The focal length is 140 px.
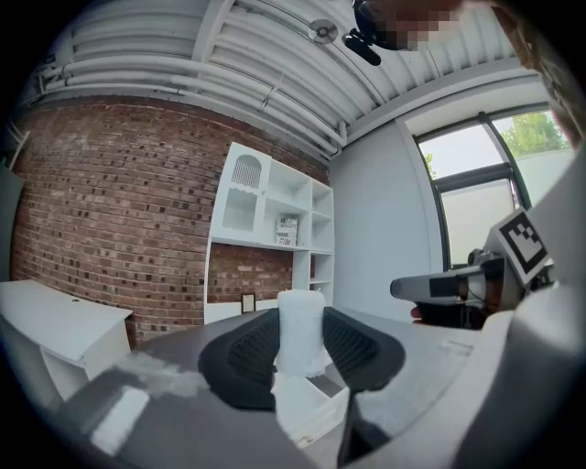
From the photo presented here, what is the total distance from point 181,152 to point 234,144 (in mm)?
509

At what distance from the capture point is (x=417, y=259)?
2.888 feet

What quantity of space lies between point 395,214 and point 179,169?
1819mm

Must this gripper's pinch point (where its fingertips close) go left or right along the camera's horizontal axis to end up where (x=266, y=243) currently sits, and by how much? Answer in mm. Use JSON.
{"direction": "left", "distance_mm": 194}

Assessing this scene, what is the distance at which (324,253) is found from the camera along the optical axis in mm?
1146

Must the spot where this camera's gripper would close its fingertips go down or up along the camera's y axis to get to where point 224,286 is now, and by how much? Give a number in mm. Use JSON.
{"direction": "down", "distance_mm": 320}

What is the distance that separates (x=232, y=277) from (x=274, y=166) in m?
0.92

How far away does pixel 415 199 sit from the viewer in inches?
36.97

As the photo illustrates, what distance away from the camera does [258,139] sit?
1239 millimetres

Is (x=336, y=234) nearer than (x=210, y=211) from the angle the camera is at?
No

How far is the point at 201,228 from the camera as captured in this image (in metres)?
0.89

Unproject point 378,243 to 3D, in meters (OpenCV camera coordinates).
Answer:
(0.762, 0.064, 1.170)

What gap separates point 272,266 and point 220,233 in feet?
1.98

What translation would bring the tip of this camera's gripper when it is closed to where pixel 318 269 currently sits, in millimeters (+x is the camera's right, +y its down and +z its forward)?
(204, 274, 1204)

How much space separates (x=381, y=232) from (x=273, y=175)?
1.10 meters

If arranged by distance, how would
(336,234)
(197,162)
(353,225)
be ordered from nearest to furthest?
(197,162) < (353,225) < (336,234)

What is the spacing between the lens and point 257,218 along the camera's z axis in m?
0.82

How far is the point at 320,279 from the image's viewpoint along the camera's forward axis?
1.21m

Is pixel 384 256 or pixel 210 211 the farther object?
pixel 384 256

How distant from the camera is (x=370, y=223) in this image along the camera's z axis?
1.26 meters

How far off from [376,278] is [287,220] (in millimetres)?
953

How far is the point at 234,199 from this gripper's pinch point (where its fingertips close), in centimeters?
79.3

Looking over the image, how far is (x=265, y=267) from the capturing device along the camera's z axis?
3.756ft

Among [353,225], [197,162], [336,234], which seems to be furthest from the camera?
[336,234]

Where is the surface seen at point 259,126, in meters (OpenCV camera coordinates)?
(-0.403, -1.198, 1.248)

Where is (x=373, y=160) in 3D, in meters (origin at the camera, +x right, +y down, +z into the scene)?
(0.843, -0.834, 1.295)

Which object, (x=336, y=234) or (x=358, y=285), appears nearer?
(x=358, y=285)
